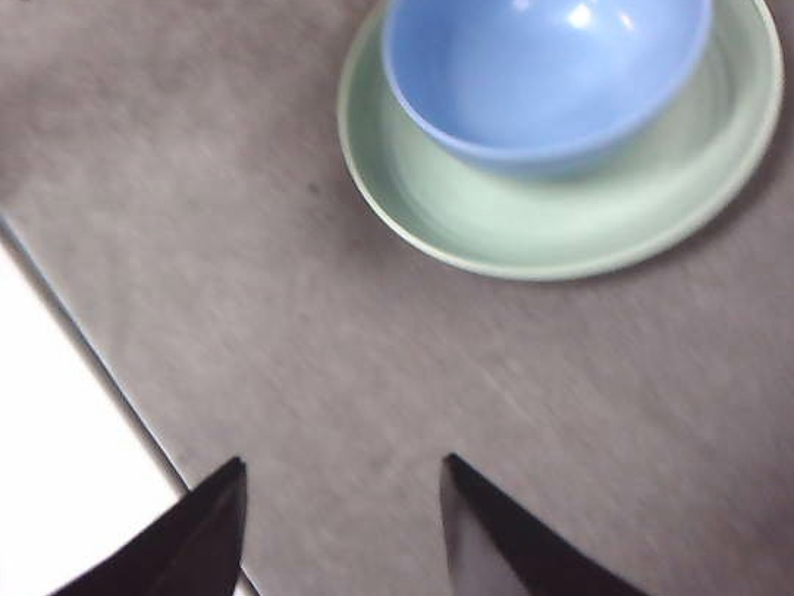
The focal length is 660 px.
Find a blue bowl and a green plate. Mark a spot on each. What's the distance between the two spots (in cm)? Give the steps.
Blue bowl: at (529, 71), depth: about 33.8 cm
Green plate: at (601, 222), depth: about 30.1 cm
Difference across the image: about 8.5 cm
Depth difference = 33.8 - 30.1 = 3.7 cm
Straight-line distance = sqrt(difference across the image^2 + depth difference^2) = sqrt(8.5^2 + 3.7^2) = 9.3 cm
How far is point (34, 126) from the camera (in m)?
0.444
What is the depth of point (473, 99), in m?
0.340
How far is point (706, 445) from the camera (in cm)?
26.9
